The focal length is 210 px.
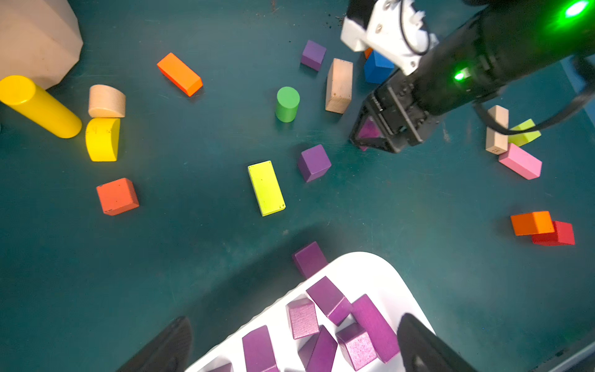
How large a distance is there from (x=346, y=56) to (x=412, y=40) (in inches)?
6.87

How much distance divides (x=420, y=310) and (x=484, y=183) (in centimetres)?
25.1

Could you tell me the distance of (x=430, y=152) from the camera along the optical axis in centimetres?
32.2

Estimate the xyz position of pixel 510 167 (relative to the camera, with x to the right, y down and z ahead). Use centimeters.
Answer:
(35.3, -5.2, 33.8)

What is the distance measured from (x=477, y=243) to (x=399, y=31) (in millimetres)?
292

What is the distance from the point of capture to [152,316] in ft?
0.726

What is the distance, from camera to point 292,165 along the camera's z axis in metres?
0.280

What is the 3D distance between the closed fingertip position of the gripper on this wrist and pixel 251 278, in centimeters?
16.1

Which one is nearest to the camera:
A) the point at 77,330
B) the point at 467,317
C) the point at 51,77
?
the point at 77,330

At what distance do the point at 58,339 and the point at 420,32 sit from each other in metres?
0.433

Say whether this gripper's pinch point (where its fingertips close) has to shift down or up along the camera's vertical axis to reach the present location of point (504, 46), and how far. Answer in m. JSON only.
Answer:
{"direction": "up", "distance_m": 0.141}

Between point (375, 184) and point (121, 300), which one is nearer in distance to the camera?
point (121, 300)

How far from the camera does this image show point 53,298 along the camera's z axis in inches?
8.27

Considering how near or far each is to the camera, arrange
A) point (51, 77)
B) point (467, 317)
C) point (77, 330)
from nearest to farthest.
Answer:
point (77, 330), point (51, 77), point (467, 317)

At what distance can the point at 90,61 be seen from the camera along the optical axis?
0.858 feet

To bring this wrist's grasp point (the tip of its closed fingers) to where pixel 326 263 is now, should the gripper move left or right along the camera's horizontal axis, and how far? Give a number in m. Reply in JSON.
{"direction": "right", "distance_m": 0.037}

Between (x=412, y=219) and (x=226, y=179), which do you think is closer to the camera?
(x=226, y=179)

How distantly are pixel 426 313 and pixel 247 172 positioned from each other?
28.8cm

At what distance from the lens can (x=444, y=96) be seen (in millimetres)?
172

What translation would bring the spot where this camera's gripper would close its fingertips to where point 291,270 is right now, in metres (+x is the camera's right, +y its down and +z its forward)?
(-0.003, 0.028, 0.158)

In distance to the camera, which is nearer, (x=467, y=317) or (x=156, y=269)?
(x=156, y=269)

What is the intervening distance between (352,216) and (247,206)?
13.8cm

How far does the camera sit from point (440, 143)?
32.9cm

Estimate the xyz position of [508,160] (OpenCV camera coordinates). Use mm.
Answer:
(341, -61, 331)

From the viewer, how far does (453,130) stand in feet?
1.109

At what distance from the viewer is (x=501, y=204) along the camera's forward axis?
0.326 m

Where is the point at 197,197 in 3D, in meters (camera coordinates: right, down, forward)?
(-0.116, -0.004, 0.252)
